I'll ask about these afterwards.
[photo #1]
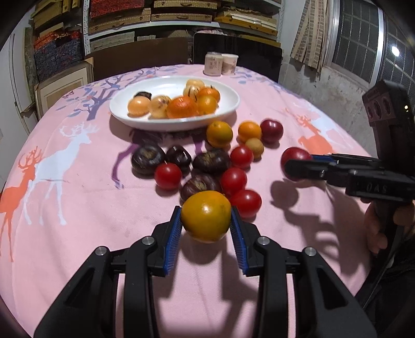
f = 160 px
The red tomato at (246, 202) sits 5.6 inches from the camera.
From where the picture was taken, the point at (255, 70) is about 53.1 inches away.
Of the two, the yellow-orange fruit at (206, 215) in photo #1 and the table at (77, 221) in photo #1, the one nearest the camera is the yellow-orange fruit.
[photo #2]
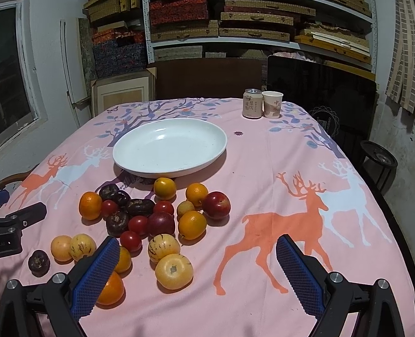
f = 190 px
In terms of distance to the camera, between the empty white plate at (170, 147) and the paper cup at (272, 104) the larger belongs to the paper cup.
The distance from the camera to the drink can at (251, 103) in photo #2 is 23.1 inches.
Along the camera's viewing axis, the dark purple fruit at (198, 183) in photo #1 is 6.3 inches out.
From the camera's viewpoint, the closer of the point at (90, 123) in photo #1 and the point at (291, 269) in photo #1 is the point at (291, 269) in photo #1.
